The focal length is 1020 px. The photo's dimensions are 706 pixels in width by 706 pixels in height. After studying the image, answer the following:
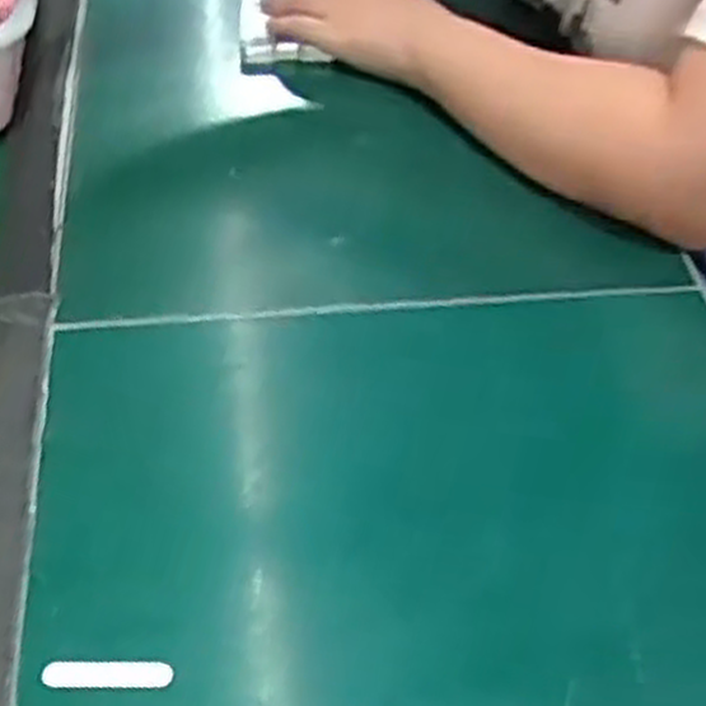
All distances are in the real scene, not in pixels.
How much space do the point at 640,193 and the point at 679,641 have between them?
1.041 ft

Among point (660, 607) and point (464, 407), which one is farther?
point (464, 407)

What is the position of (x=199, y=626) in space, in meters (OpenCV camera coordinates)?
(-0.063, 0.113, 0.408)

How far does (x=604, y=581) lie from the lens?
0.450 meters

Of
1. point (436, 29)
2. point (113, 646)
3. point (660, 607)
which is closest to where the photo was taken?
point (113, 646)

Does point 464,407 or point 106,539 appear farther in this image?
point 464,407

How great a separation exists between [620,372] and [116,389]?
255 mm

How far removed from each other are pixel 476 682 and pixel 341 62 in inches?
19.19

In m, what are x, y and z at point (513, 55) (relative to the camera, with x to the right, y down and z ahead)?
(0.094, -0.179, 0.683)

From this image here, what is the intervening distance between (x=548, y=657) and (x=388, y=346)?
0.187 m

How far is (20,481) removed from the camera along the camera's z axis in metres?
0.458

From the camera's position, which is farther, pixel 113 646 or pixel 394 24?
pixel 394 24

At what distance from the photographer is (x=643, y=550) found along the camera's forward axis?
18.24 inches

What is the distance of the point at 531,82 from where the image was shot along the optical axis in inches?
26.49

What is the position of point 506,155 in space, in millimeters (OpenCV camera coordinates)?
(96, -124, 710)

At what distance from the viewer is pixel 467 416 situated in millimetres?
511

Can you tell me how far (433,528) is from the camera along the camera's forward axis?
1.510 ft

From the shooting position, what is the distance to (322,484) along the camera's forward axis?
467 millimetres

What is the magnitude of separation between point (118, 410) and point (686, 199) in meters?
0.366

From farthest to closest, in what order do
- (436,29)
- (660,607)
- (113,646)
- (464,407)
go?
(436,29) → (464,407) → (660,607) → (113,646)

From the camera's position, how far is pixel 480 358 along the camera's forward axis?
21.42 inches

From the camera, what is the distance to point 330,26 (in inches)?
29.41

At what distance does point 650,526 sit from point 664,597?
0.039 m
